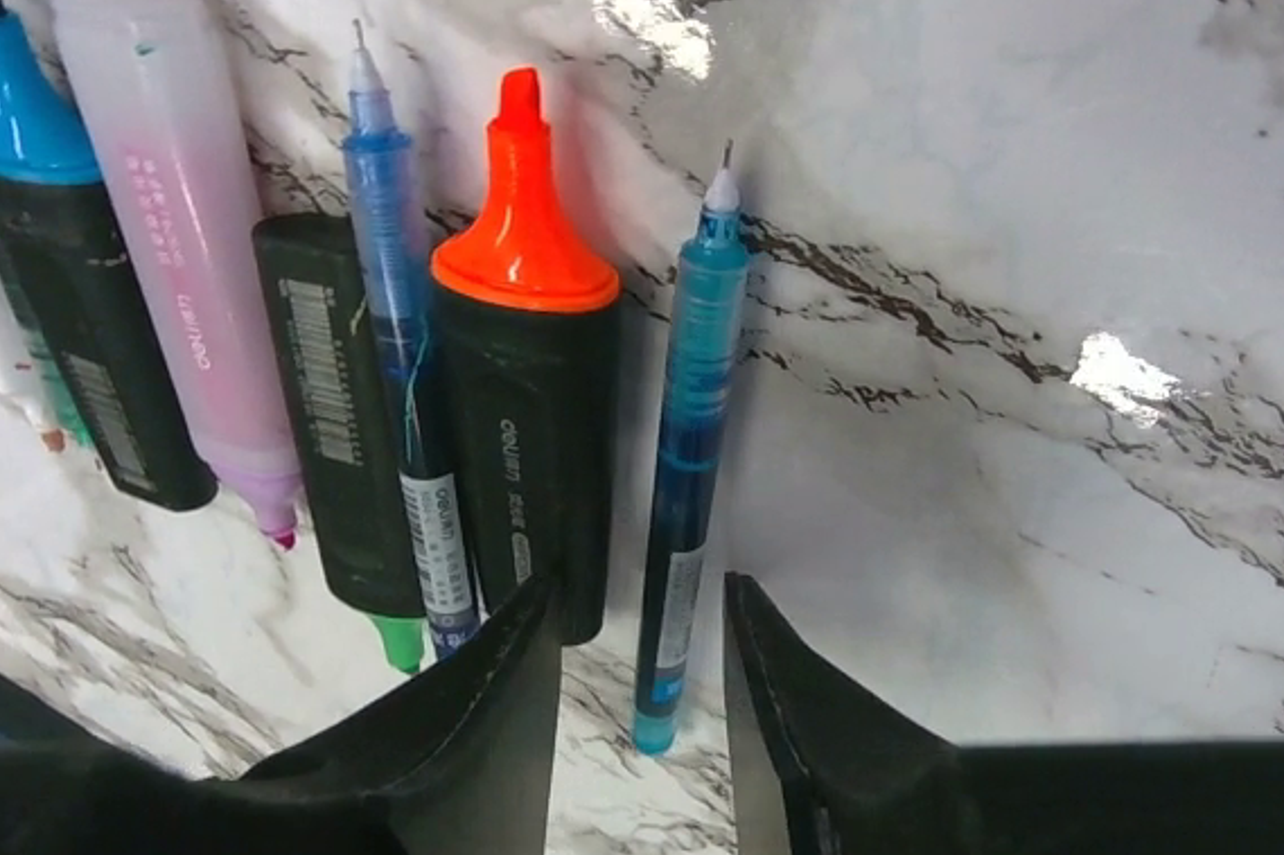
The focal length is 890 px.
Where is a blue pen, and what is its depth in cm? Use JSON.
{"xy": [714, 258], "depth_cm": 11.2}
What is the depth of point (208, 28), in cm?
12.0
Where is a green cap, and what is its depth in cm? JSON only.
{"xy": [398, 630], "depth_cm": 17.8}
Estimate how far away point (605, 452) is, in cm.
13.6
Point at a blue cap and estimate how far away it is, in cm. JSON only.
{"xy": [28, 134], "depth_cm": 13.2}
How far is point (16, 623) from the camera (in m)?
0.273
